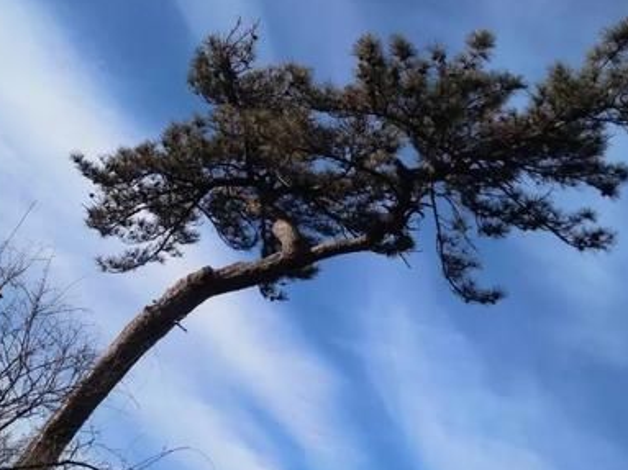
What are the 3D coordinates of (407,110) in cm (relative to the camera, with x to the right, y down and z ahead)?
(82, -109, 789)

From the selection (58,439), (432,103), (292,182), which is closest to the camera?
(58,439)

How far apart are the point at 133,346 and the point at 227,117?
2.55 m

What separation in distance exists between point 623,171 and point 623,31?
1.38m

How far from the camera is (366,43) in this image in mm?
7707

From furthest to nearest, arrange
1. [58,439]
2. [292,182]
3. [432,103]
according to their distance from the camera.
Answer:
[292,182], [432,103], [58,439]

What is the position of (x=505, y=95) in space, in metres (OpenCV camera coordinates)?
(1.66, -1.21, 7.86)

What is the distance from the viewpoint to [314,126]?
839 centimetres

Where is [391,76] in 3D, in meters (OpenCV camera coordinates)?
(0.66, -1.37, 7.74)

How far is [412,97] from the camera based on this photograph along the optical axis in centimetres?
777

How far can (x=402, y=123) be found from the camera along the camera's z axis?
8.01 metres

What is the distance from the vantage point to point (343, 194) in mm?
9427

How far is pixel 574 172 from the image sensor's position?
848cm

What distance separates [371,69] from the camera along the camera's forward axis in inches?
304

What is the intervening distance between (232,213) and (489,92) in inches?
146

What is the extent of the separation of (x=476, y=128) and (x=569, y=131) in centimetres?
79

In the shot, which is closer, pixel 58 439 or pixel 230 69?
pixel 58 439

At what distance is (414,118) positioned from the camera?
7907mm

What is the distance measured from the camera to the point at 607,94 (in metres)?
7.80

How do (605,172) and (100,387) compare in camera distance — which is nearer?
(100,387)

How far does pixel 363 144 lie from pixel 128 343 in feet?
9.30

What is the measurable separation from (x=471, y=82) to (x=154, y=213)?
14.0 feet
